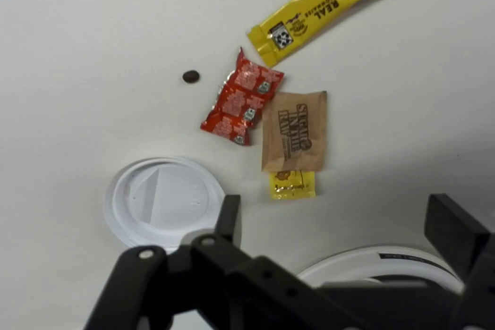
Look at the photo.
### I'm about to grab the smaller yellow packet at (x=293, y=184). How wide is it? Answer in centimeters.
2.3cm

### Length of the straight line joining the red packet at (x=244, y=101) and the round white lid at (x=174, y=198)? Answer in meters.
0.101m

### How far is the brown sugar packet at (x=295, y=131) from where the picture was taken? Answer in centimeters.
25.9cm

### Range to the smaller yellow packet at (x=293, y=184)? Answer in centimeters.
28.0cm

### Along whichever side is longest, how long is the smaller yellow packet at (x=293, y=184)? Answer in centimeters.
3.7cm

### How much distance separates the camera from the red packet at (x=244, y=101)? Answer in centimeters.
24.7cm

